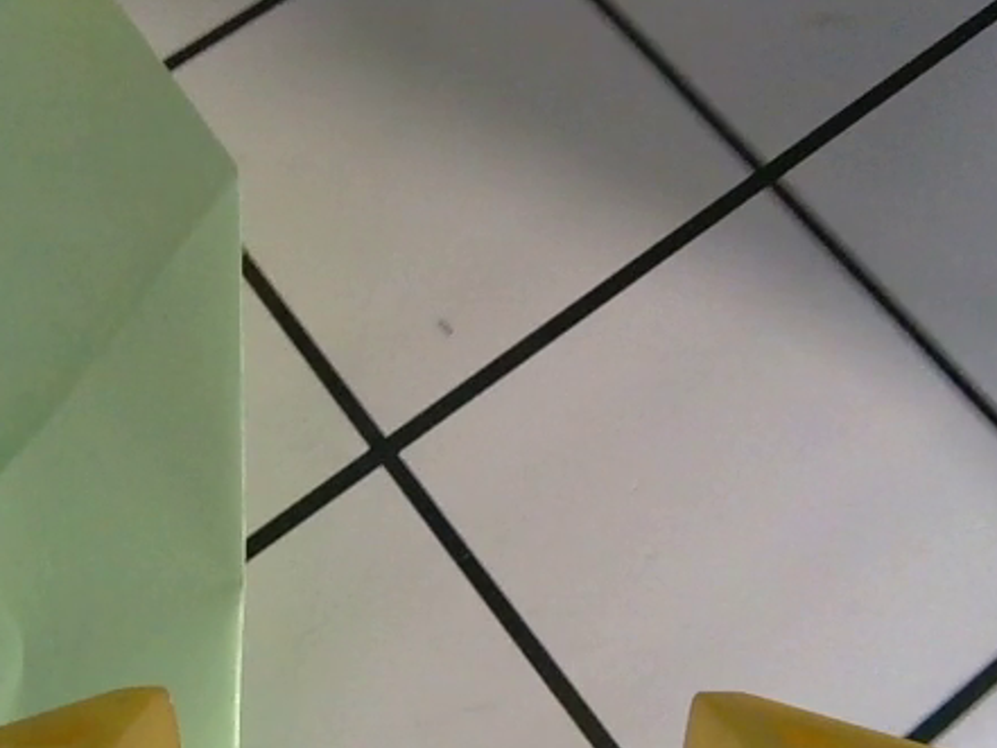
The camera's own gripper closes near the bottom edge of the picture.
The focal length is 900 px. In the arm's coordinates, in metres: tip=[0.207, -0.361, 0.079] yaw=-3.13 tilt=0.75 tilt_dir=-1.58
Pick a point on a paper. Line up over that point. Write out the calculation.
Paper: at (66, 550)
Where the gripper would land: (420, 710)
Gap right in the image ≈ -0.066 m
Gap up in the image ≈ 0.029 m
Image right, in the arm's axes = (cos(yaw), sin(yaw)) = (cos(-3.13), sin(-3.13)) = (-1.000, -0.012)
Image up, in the arm's axes = (-sin(yaw), cos(yaw)) = (0.012, -1.000)
Move = gap right × image right + gap up × image up = -0.066 × (-1.000, -0.012) + 0.029 × (0.012, -1.000) = (0.066, -0.028) m
Goal = tip + move = (0.207, -0.361) + (0.066, -0.028) = (0.273, -0.389) m
Distance to move = √(0.066² + (-0.028)²) = 0.072 m
Already lined up (within 0.02 m)? 0.072 ≥ 0.02, so no
